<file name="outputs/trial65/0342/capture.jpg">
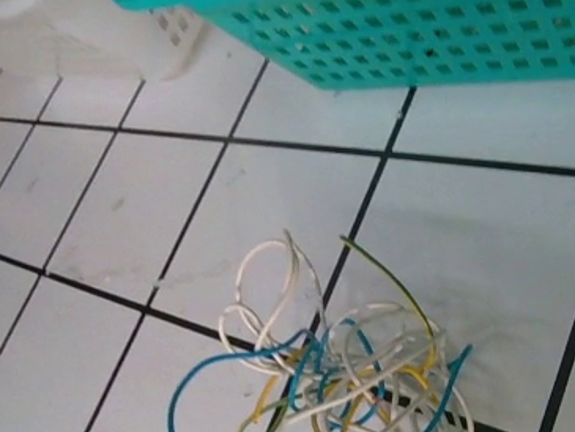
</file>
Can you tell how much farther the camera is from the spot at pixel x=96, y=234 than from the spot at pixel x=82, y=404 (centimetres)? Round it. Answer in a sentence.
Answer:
Compared with the spot at pixel x=82, y=404, the spot at pixel x=96, y=234 is farther from the lens by 6 cm.
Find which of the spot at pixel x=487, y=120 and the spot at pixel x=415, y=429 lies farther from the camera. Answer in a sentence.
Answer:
From the camera's viewpoint, the farther of the spot at pixel x=487, y=120 and the spot at pixel x=415, y=429 is the spot at pixel x=487, y=120.
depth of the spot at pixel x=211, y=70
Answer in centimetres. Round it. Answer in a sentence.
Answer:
The distance between the lens and the spot at pixel x=211, y=70 is 38 cm.
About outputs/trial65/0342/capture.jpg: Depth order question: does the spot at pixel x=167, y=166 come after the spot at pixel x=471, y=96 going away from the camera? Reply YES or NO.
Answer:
YES
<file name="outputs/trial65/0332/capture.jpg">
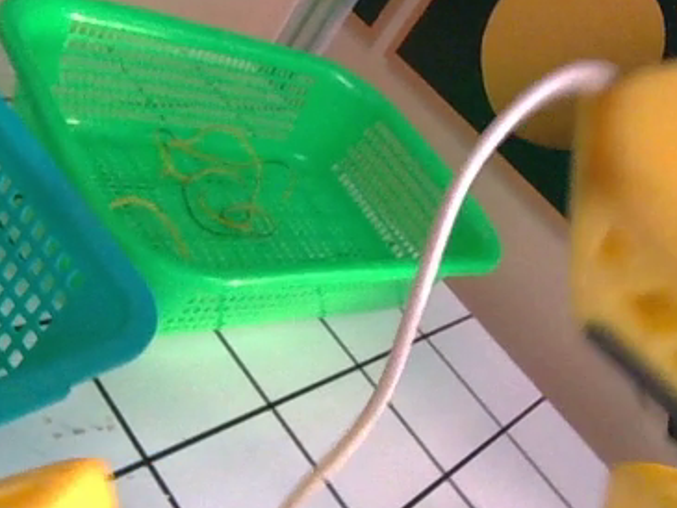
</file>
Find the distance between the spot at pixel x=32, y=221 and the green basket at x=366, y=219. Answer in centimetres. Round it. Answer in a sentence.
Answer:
The direct distance between the spot at pixel x=32, y=221 and the green basket at x=366, y=219 works out to 39 cm.
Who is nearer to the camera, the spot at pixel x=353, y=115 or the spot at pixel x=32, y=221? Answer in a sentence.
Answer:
Depth-wise, of the spot at pixel x=353, y=115 and the spot at pixel x=32, y=221, the nearer is the spot at pixel x=32, y=221.
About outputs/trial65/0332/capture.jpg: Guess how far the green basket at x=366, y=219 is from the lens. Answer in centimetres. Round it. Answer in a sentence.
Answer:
The depth of the green basket at x=366, y=219 is 69 cm.
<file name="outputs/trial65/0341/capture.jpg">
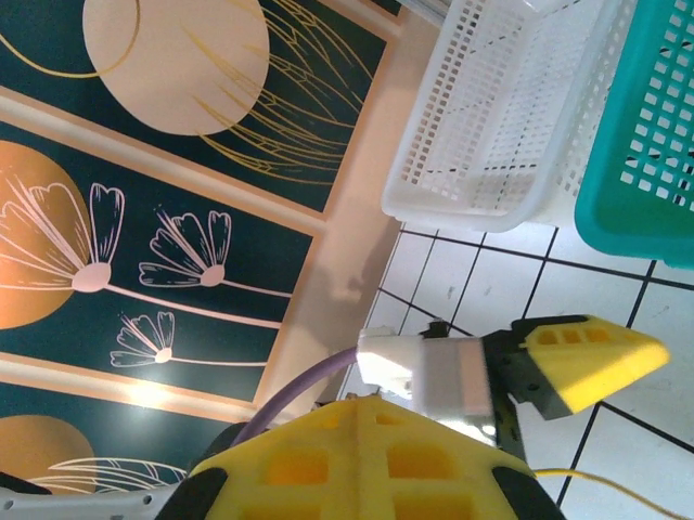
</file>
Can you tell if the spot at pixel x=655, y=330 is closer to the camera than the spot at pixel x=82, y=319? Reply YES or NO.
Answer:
YES
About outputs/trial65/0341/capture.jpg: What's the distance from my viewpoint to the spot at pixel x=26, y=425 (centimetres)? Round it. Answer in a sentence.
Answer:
Looking through the camera, the spot at pixel x=26, y=425 is about 63 cm away.
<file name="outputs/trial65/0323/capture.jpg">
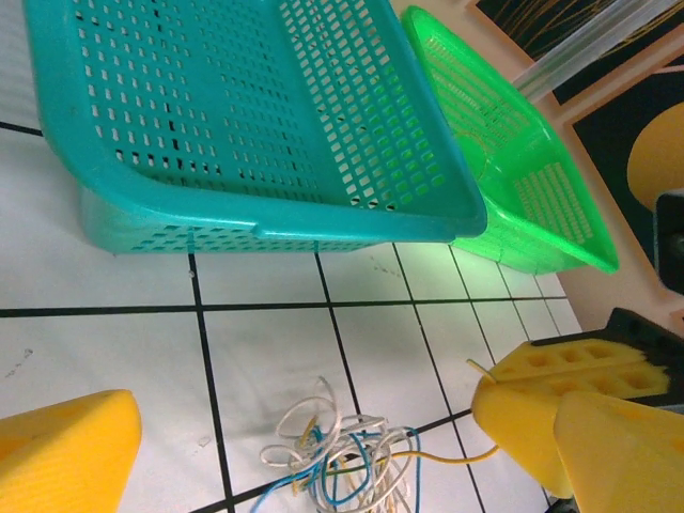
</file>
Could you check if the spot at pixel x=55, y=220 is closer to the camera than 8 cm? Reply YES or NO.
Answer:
NO
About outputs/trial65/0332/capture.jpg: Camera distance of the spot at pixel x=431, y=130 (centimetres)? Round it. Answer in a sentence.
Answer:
The camera is separated from the spot at pixel x=431, y=130 by 79 cm.
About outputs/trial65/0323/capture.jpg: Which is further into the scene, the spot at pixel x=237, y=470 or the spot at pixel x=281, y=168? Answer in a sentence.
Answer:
Between the spot at pixel x=237, y=470 and the spot at pixel x=281, y=168, the object deeper in the scene is the spot at pixel x=281, y=168.
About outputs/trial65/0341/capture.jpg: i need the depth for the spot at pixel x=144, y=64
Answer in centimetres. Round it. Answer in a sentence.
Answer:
The distance from the camera to the spot at pixel x=144, y=64 is 60 cm.
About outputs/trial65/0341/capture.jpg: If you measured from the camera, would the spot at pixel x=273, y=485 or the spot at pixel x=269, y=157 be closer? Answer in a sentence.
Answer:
Between the spot at pixel x=273, y=485 and the spot at pixel x=269, y=157, the lens is nearest to the spot at pixel x=273, y=485.
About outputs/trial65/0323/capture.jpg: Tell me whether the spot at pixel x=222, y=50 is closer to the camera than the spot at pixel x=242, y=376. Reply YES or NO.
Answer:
NO
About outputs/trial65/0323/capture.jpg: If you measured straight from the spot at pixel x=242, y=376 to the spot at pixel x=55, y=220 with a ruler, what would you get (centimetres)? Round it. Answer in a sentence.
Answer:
The distance from the spot at pixel x=242, y=376 to the spot at pixel x=55, y=220 is 12 cm.
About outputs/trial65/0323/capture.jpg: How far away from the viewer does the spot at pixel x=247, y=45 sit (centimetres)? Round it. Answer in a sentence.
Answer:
The spot at pixel x=247, y=45 is at a depth of 37 cm.
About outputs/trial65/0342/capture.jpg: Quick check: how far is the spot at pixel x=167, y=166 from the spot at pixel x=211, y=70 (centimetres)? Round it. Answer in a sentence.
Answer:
A string stretched from the spot at pixel x=167, y=166 to the spot at pixel x=211, y=70 would measure 7 cm.
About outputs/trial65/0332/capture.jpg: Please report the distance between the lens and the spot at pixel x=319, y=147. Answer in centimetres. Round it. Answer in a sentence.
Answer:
The depth of the spot at pixel x=319, y=147 is 72 cm.
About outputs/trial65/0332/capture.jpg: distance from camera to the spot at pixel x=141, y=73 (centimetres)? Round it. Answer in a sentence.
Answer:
From where the picture was taken, the spot at pixel x=141, y=73 is about 56 cm away.
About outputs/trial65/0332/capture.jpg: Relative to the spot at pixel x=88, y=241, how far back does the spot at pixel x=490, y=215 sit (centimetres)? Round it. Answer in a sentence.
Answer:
Measured from the camera, the spot at pixel x=490, y=215 sits behind the spot at pixel x=88, y=241 by 43 cm.
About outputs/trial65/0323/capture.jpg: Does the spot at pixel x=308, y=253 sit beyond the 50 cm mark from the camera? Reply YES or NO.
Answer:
NO
